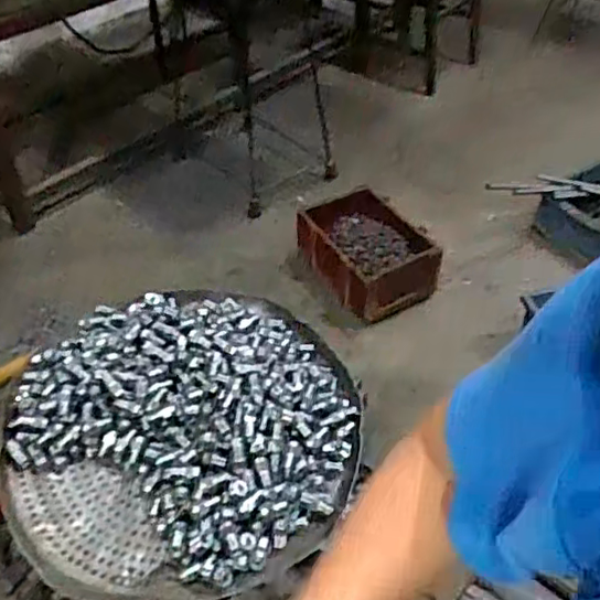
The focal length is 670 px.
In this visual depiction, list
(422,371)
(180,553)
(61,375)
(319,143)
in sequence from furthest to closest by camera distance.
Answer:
(319,143) > (422,371) > (61,375) > (180,553)

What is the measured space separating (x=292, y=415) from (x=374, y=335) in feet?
3.430

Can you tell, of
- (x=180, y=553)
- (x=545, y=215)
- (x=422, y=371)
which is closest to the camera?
(x=180, y=553)

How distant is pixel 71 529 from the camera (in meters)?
0.674

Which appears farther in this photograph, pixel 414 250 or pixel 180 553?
pixel 414 250

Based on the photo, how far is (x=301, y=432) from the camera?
0.702 metres

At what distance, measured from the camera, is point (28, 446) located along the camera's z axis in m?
0.715

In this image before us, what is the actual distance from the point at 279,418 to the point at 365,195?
1.335 metres

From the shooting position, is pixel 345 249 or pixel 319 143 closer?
pixel 345 249

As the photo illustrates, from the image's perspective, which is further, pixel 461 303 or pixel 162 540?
pixel 461 303

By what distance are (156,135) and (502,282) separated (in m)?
1.383

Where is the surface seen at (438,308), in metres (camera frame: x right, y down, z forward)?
(0.373, 0.022, 1.818)

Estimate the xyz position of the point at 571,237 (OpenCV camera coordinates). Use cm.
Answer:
(79.4, -18.2, 196.9)

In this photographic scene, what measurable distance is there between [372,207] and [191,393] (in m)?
1.250

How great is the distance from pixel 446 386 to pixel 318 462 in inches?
42.00

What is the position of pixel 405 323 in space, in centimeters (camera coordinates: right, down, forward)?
(27.5, 6.2, 176.3)

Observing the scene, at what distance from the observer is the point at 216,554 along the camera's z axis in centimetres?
63.0

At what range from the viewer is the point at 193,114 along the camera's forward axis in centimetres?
241.0

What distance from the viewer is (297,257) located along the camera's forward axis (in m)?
1.800

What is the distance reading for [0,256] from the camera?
1970 millimetres

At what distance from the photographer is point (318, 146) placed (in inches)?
93.74

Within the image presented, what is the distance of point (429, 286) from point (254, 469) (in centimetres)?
129.1

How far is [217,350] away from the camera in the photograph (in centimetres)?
78.4
